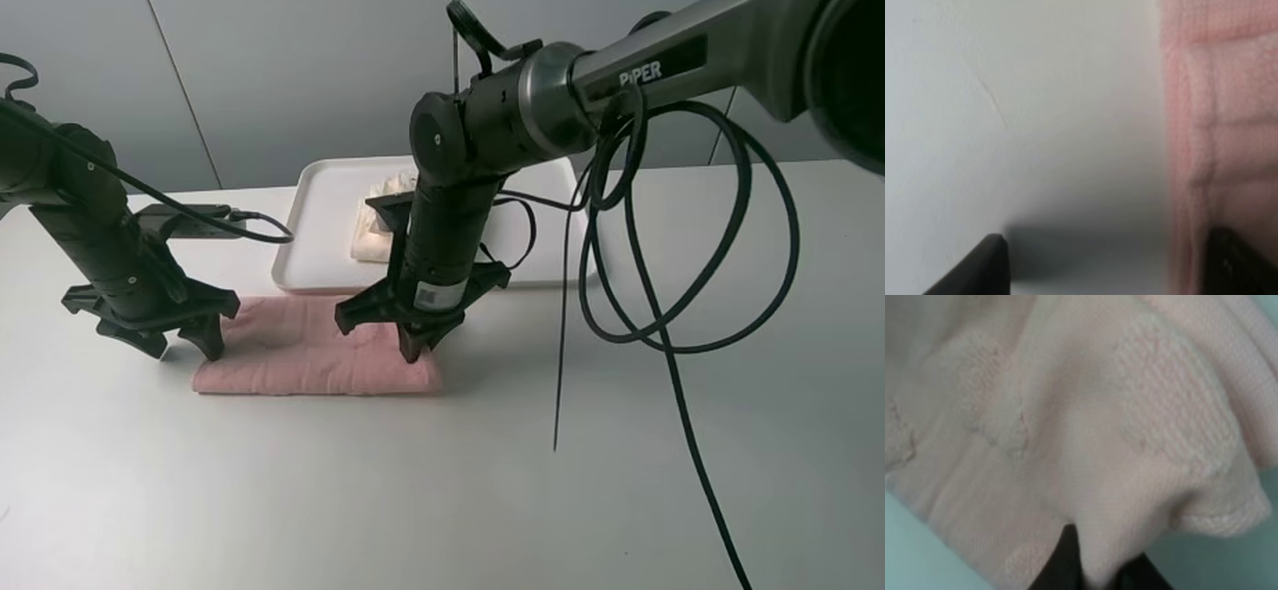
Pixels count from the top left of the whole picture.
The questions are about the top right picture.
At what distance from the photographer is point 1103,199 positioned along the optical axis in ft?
0.368

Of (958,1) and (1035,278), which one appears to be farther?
(1035,278)

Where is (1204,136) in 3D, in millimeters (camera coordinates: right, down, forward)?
(30, -3, 103)

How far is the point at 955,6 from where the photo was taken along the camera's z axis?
0.315 ft

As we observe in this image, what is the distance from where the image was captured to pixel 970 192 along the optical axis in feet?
0.364

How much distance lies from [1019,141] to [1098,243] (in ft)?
0.118

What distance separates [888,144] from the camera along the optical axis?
0.350 ft

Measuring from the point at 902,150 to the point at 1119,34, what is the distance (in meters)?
0.061

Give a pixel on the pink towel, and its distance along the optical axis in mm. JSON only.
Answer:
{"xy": [1238, 116], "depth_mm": 101}

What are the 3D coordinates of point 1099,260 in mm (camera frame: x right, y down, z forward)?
(5, 32, 118)

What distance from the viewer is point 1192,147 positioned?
0.343 feet

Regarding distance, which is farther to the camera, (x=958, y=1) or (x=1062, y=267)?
(x=1062, y=267)

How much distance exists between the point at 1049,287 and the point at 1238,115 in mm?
70

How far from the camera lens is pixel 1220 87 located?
0.099 m

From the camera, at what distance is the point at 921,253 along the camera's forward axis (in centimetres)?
11.7

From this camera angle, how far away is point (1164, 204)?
113 mm
